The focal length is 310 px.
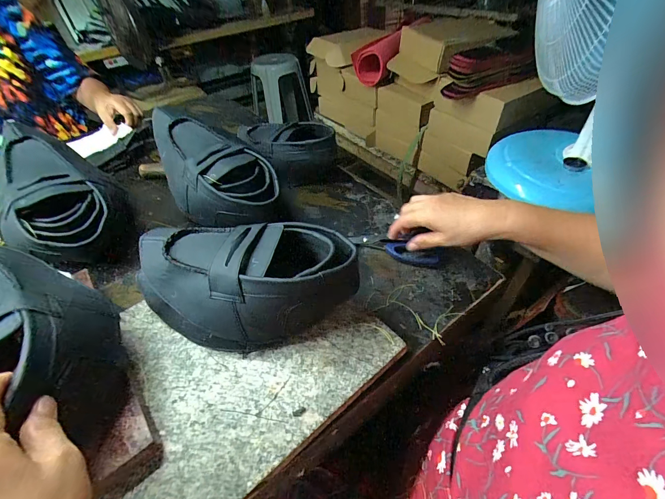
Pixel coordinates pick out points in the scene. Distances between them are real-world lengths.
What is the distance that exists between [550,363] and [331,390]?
0.639 ft

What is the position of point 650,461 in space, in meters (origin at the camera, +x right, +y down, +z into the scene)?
(0.148, 0.099, 0.146)

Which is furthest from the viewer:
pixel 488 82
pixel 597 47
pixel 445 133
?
pixel 445 133

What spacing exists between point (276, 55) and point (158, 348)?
6.144 ft

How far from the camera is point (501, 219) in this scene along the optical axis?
0.364 metres

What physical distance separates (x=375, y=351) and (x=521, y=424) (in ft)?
0.465

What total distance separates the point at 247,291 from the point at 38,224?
14.14 inches

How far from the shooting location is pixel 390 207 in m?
0.533

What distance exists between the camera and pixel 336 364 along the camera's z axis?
33.3cm

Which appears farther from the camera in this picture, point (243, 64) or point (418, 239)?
point (243, 64)

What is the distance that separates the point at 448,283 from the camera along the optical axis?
1.362ft

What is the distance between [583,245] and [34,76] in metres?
1.289

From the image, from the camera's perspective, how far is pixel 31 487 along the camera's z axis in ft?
0.562

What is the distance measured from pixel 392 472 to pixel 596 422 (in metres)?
0.262

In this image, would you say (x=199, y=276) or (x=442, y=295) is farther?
(x=442, y=295)

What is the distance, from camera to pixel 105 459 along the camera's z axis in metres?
0.266

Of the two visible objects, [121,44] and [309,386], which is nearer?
[309,386]

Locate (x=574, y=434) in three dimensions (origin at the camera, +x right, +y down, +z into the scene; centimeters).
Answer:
(15.7, 12.0, 20.3)

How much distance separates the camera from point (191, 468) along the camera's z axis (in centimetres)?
27.7

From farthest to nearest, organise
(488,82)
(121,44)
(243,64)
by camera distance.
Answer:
(243,64), (121,44), (488,82)

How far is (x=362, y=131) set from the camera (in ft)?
4.228

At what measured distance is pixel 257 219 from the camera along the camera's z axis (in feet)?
1.653

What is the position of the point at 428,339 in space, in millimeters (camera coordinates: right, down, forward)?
(111, 103, 363)
